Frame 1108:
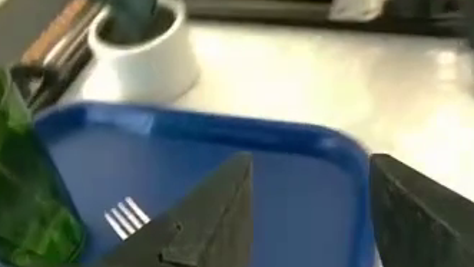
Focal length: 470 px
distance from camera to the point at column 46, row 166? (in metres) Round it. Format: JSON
{"value_m": 0.32}
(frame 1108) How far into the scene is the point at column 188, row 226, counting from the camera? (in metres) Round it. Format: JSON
{"value_m": 0.07}
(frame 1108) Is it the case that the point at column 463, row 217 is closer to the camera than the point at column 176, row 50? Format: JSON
{"value": true}
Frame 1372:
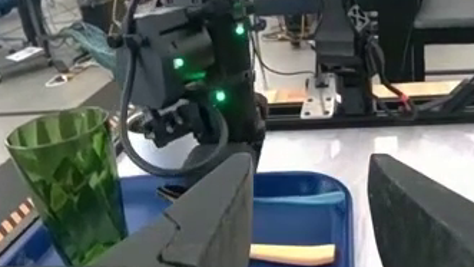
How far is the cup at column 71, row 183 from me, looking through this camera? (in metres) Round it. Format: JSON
{"value_m": 0.42}
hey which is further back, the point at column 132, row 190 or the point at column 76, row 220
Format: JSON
{"value": "point at column 132, row 190"}
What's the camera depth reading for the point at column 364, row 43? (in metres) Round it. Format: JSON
{"value_m": 0.63}
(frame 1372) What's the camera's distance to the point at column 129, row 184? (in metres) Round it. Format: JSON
{"value_m": 0.61}
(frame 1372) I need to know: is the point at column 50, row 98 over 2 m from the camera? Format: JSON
{"value": true}
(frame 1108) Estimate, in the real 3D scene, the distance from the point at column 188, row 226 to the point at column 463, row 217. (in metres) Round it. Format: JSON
{"value_m": 0.04}
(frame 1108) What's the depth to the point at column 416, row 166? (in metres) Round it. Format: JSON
{"value_m": 0.38}
